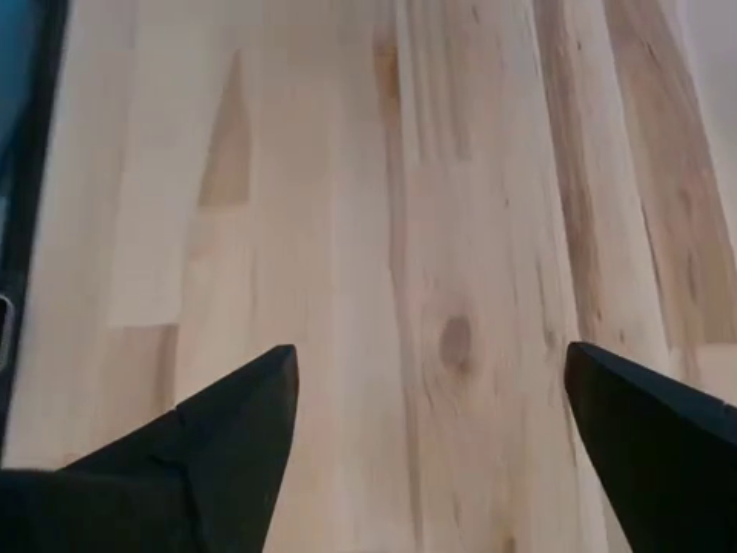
**Question:** What's the 3D distance point (13, 450) to point (312, 412)?
[A] 0.168m
[B] 0.299m
[C] 0.094m
**Answer:** A

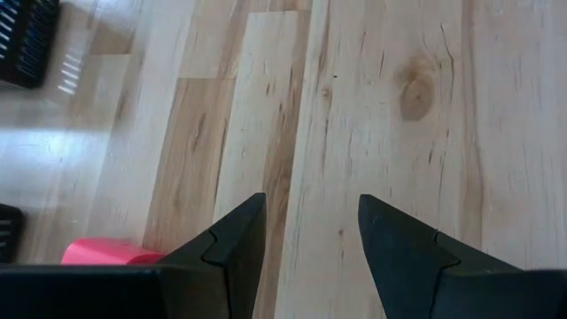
**Question:** What's the 3D distance point (159, 17) to point (331, 273)?
[A] 0.214m
[B] 0.034m
[C] 0.116m
[D] 0.063m
**Answer:** A

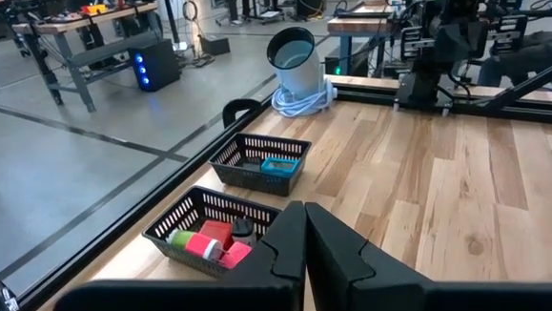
**Question:** What's the 3D distance point (495, 118) to point (502, 227)?
[A] 0.216m
[B] 0.347m
[C] 0.558m
**Answer:** B

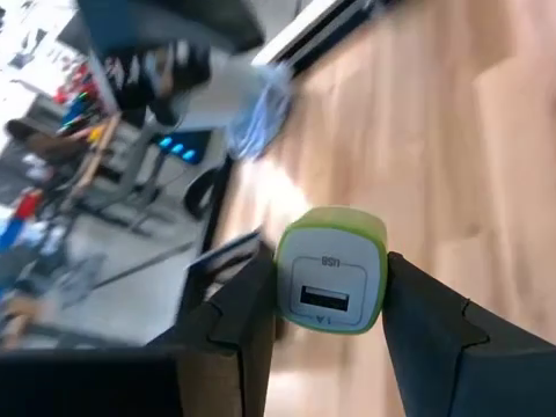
**Question:** What's the 3D distance point (131, 176) to point (421, 234)?
[A] 6.593m
[B] 3.552m
**Answer:** B

